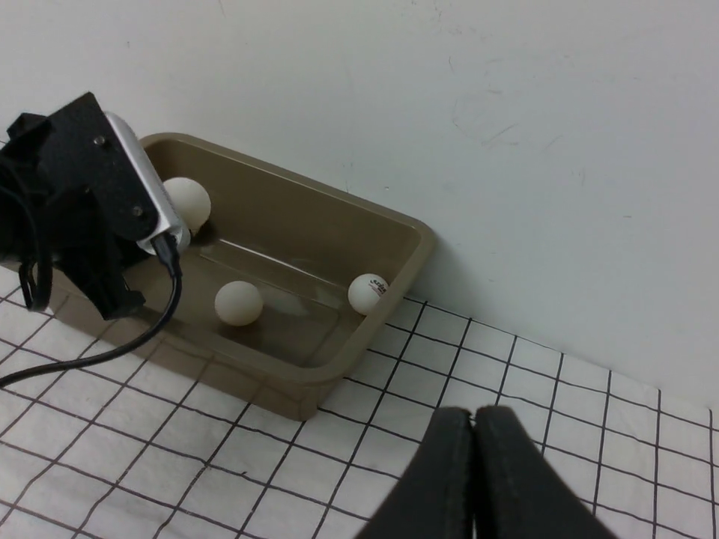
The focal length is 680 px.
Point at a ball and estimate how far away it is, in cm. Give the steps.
Position in the image: (238, 302)
Edges: (216, 311), (261, 296)
Size in the image = sqrt((261 - 216)^2 + (311 - 296)^2) = 47 px
True size ≈ 4.0 cm
Depth = focal length * true size / size in the image = 680 * 4.0 / 47 = 57.9 cm
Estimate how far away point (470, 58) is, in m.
0.52
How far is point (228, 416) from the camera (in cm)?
54.3
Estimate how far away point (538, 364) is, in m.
0.65
